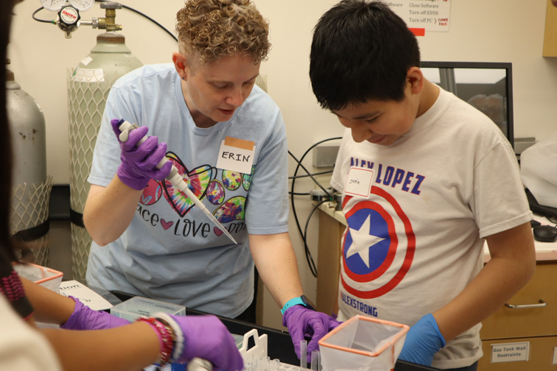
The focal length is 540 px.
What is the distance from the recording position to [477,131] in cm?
116

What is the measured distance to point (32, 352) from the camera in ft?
1.24

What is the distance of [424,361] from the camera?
3.83 feet

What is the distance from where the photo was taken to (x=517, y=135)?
279 centimetres

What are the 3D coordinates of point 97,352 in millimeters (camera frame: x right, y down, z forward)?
(-211, 195, 620)

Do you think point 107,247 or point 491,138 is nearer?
point 491,138

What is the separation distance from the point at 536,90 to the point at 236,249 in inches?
78.9

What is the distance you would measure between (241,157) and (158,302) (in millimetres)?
442

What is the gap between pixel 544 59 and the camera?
2763 millimetres

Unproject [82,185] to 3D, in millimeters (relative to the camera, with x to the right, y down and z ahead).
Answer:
(-784, -1, 2116)

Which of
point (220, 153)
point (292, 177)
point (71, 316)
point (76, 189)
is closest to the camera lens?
point (71, 316)

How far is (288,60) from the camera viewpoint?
8.29ft

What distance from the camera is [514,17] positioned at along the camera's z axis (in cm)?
269

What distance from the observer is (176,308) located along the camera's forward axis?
1.23 m

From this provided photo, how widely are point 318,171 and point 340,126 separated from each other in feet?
0.79

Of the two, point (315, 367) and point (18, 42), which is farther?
point (18, 42)

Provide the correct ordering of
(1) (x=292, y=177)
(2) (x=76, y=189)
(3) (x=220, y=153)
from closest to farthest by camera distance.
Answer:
(3) (x=220, y=153)
(2) (x=76, y=189)
(1) (x=292, y=177)

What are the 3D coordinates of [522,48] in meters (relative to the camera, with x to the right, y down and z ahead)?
(1.22, -0.68, 2.73)

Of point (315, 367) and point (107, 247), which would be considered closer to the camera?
point (315, 367)

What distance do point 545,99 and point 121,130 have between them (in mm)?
2341

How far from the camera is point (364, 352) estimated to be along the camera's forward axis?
820 millimetres

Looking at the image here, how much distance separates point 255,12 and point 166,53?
3.87ft

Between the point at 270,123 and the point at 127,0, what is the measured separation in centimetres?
122
